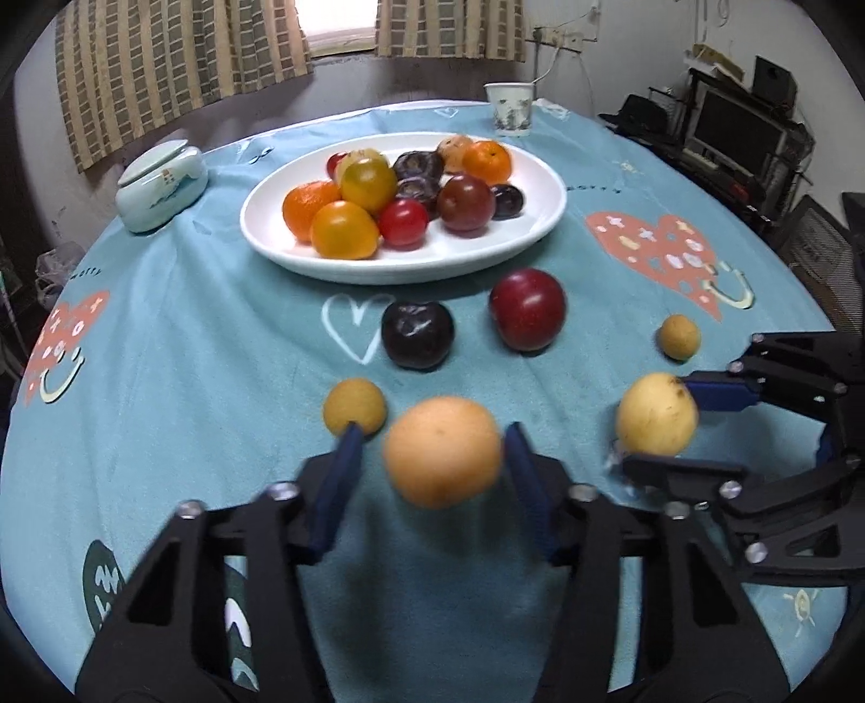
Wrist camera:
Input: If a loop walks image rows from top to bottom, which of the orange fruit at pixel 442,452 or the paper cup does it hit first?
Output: the paper cup
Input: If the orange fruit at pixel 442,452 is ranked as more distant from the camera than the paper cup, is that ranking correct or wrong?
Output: wrong
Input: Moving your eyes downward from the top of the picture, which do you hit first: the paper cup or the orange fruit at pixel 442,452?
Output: the paper cup
